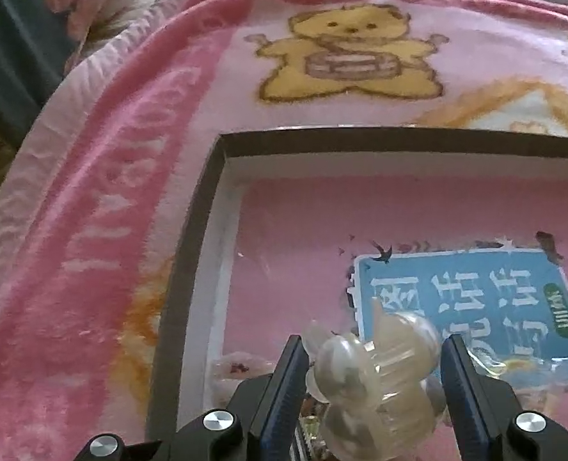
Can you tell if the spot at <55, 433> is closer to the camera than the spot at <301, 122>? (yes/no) yes
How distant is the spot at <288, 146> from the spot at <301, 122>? 2.4 in
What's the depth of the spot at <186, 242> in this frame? 7.4 in
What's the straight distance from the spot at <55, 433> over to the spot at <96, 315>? 2.9 in
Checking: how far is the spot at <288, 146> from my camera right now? 9.3 in
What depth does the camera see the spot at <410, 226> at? 8.5 in
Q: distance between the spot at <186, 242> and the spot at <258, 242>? 1.9 in
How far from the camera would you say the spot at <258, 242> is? 8.8 in
